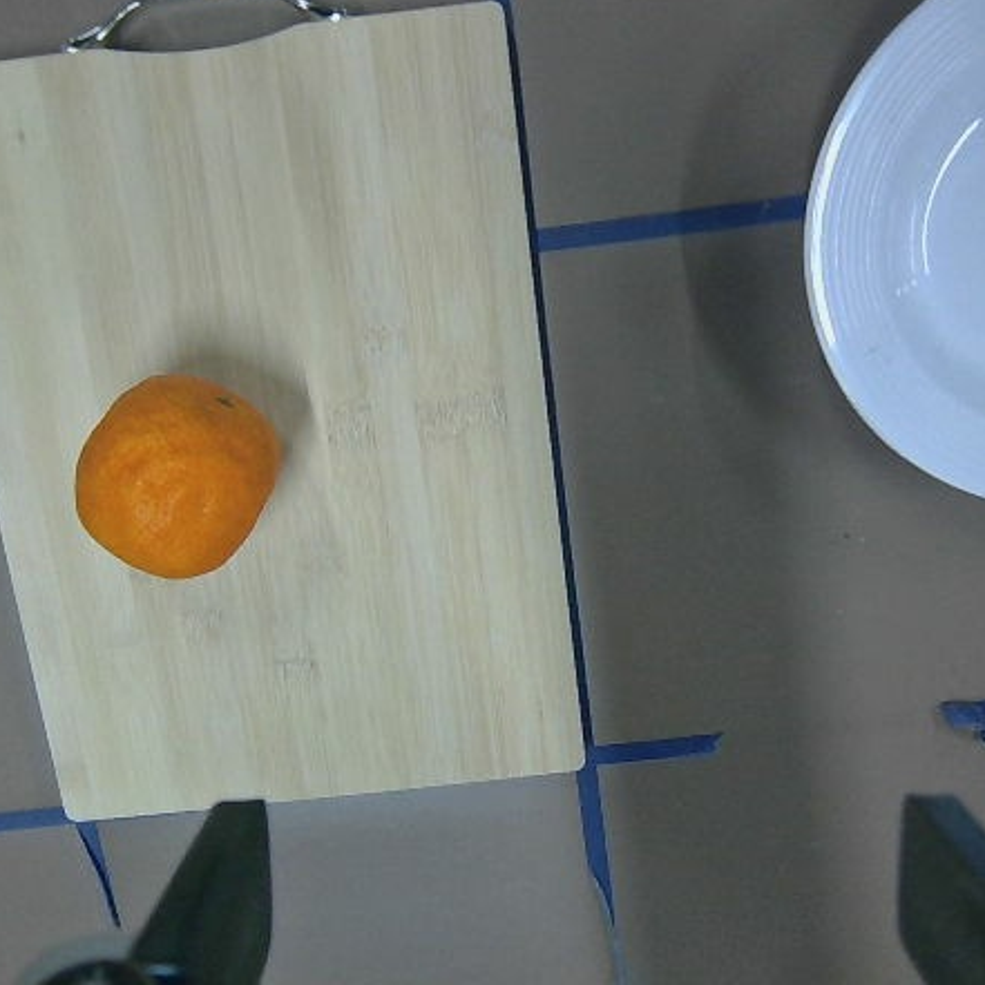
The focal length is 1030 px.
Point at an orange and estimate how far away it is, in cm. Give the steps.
Pixel: (179, 465)
Opposite edges: (125, 562), (222, 388)
Size in the image = sqrt((222 - 125)^2 + (562 - 388)^2) = 199 px
Physical size ≈ 7.1 cm
Distance = focal length * physical size / size in the image = 1030 * 7.1 / 199 = 36.7 cm
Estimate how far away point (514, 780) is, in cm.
46.7
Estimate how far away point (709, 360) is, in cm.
42.0
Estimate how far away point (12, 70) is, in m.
0.388
